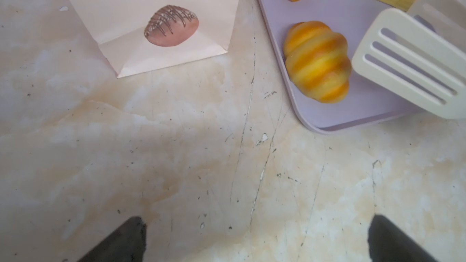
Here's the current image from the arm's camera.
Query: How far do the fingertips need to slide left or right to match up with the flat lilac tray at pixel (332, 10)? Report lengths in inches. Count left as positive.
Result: -4.2
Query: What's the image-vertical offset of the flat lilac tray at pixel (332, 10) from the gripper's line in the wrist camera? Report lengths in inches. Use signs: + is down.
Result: -1.9
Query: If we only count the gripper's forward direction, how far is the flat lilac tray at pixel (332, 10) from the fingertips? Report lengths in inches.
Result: 10.7
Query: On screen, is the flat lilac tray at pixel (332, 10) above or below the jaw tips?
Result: above
